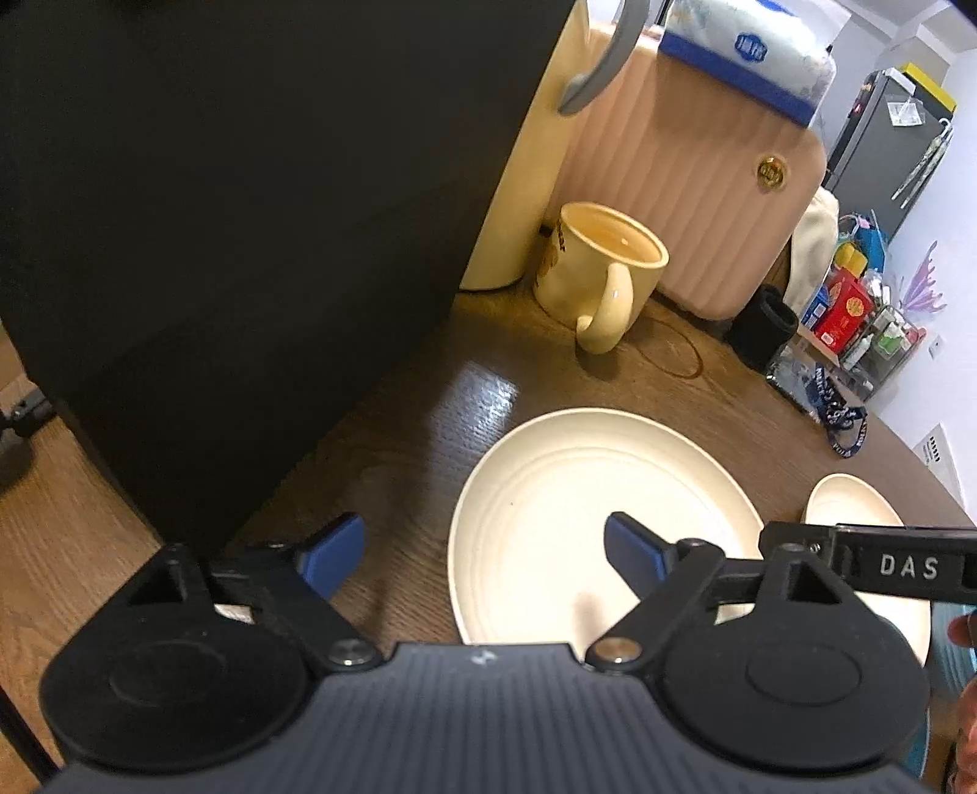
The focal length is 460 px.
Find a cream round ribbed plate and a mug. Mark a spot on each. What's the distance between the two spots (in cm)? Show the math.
Cream round ribbed plate: pixel (530, 575), depth ≈ 21.7 cm
Mug: pixel (602, 265), depth ≈ 31.4 cm
Offset in the image plane ≈ 19.7 cm
Depth offset = 31.4 - 21.7 = 9.7 cm
Distance = √(offset in the image plane² + depth offset²) = √(19.7² + 9.7²) = 22.0 cm
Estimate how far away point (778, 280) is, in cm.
56.5
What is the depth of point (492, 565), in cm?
21.3
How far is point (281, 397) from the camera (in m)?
0.182
